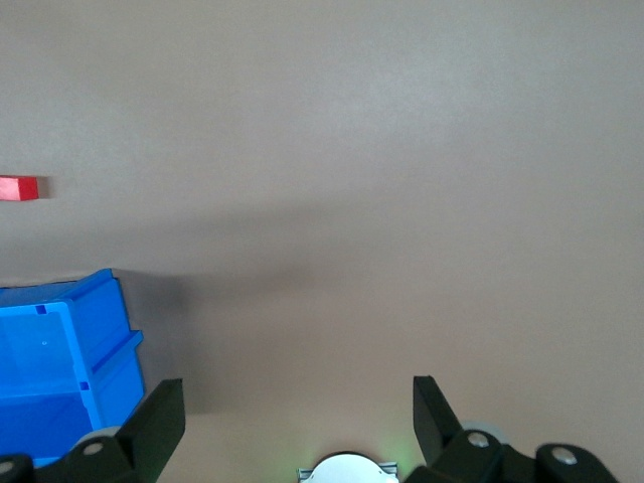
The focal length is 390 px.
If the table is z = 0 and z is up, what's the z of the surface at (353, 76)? 0.0 cm
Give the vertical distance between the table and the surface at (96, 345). 10.0 cm
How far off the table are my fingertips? 45.5 cm
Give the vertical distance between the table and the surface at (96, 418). 15.2 cm
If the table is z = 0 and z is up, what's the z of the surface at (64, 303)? 14.7 cm
